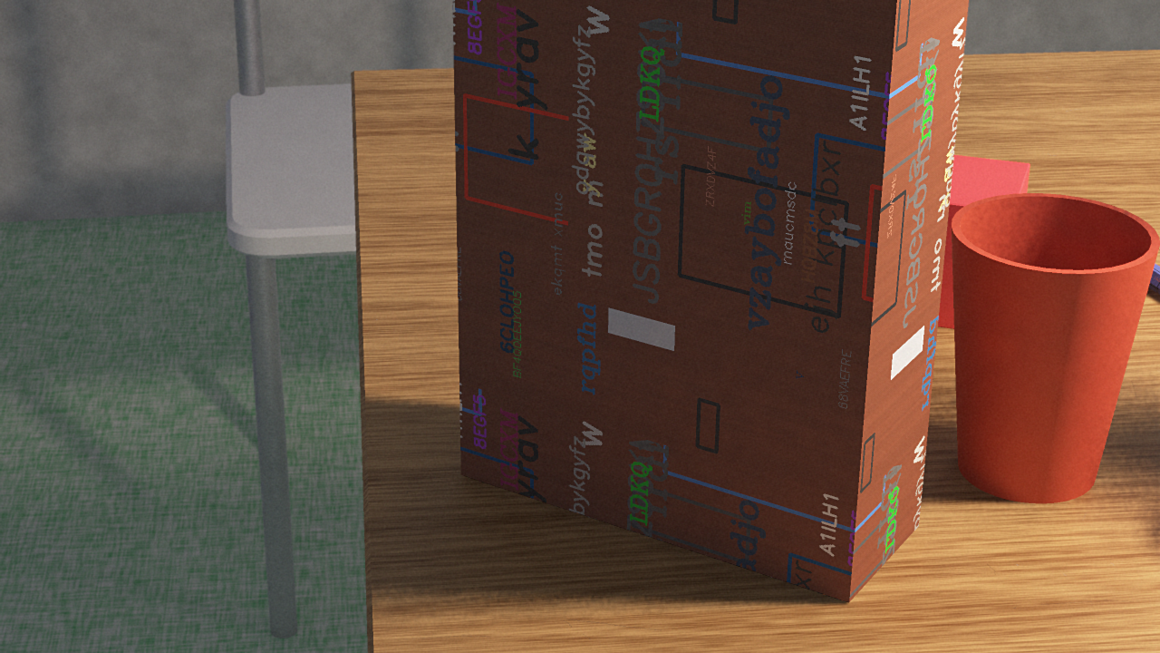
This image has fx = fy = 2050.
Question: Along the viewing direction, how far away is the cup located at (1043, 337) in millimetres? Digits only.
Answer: 712

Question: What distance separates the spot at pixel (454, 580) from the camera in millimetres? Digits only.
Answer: 699

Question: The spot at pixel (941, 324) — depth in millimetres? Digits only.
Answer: 881

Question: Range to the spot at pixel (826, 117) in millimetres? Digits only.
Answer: 624

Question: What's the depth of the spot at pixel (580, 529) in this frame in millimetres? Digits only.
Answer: 730

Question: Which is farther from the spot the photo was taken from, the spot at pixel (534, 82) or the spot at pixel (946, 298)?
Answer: spot at pixel (946, 298)

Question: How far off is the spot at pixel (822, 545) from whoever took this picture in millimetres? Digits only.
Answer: 685

